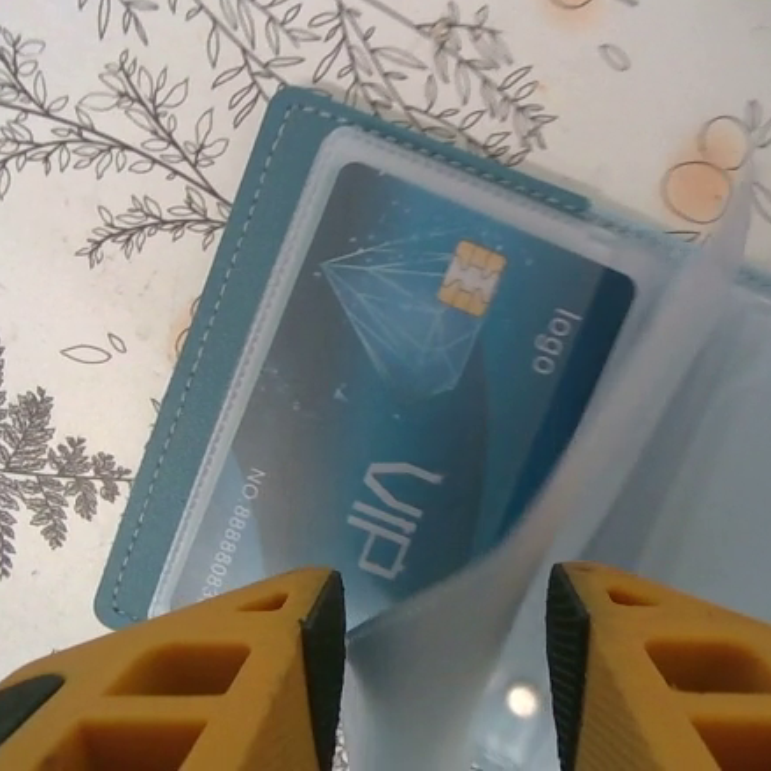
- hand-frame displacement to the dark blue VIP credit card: 7 mm left, 15 mm up, 39 mm forward.
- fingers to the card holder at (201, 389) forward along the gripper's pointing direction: 40 mm.
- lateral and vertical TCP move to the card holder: 44 mm left, 10 mm up.
